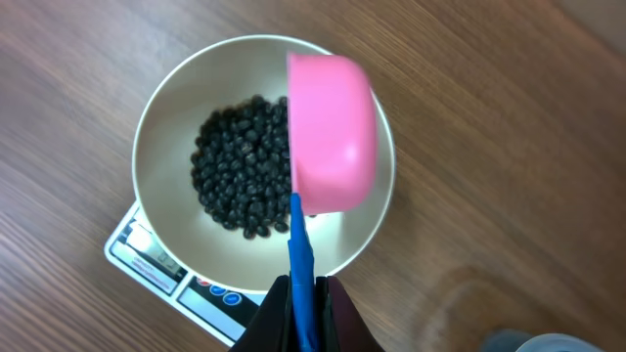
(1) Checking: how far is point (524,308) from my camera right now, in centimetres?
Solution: Point (524,308) sits about 31.7 cm away.
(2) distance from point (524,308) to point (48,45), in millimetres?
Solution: My estimate is 532 mm.
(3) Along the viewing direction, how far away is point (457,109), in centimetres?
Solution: 32.4 cm or so.
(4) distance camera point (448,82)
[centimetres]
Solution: About 32.5 cm.
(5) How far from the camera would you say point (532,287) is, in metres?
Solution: Depth: 0.319 m.
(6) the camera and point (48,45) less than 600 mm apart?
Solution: yes
